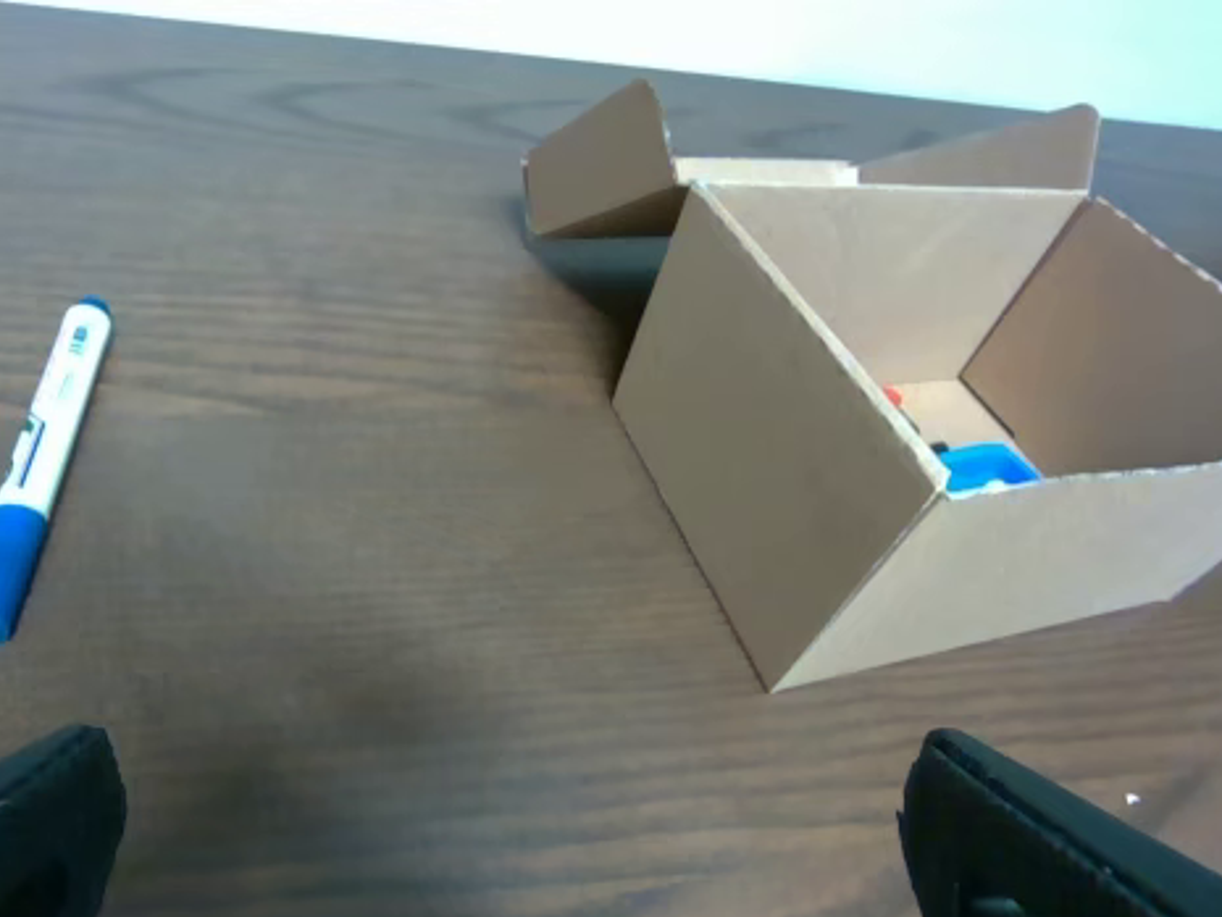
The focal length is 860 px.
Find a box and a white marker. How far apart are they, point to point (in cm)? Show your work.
Box: at (986, 298), depth ~ 37.1 cm
White marker: at (17, 524), depth ~ 24.2 cm
Gap in the image plane ~ 36.2 cm
Depth gap = 37.1 - 24.2 = 12.9 cm
Total distance = sqrt(gap in the image plane**2 + depth gap**2) = sqrt(36.2**2 + 12.9**2) = 38.4 cm
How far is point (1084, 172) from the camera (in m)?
0.34
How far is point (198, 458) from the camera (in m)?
0.29
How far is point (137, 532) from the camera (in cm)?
26.4
